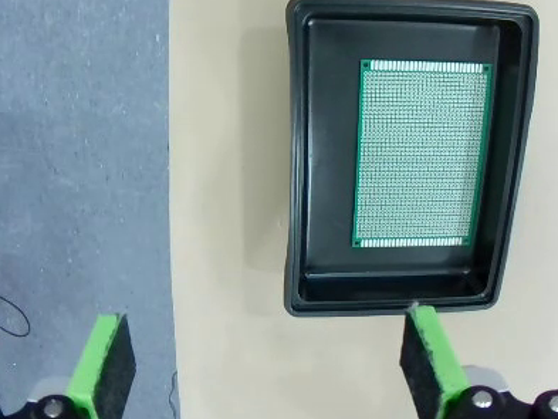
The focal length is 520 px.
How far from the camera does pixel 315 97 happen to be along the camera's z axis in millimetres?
288

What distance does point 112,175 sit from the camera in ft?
4.115

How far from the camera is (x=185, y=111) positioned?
296 millimetres

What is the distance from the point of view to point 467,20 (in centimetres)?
25.8

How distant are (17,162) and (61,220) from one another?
0.199 meters

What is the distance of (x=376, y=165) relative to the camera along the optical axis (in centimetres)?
30.7

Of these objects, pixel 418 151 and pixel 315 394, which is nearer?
pixel 418 151

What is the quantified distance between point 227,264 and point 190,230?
34 millimetres

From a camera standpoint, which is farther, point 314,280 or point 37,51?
point 37,51

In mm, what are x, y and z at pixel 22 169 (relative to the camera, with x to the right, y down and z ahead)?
(-687, -96, 1254)

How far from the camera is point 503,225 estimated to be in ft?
0.959

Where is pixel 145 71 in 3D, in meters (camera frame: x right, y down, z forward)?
(-0.314, -0.320, 1.146)

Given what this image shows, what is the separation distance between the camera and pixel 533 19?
0.786ft

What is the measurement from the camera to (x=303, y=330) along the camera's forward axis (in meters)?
0.360

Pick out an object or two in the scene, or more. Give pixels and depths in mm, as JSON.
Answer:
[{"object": "tray", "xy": [303, 158], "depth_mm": 279}]

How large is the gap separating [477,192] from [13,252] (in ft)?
4.559

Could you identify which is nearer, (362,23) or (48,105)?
(362,23)

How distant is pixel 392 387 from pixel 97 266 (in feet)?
3.763
